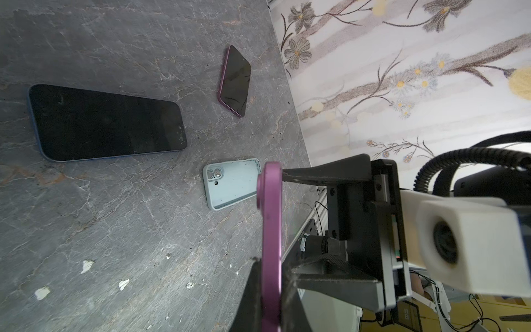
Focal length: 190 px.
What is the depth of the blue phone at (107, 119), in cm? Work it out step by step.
Real size ≈ 7.2 cm
Edge pixels: (103, 157), (110, 93)
Size in pixels = √((110 - 103)² + (157 - 93)²) = 64 px
Distance from the camera = focal length · real size / size in pixels = 190 · 7.2 / 64 = 21.4 cm
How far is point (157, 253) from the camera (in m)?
0.236
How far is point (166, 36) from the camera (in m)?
0.299
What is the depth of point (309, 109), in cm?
74.3
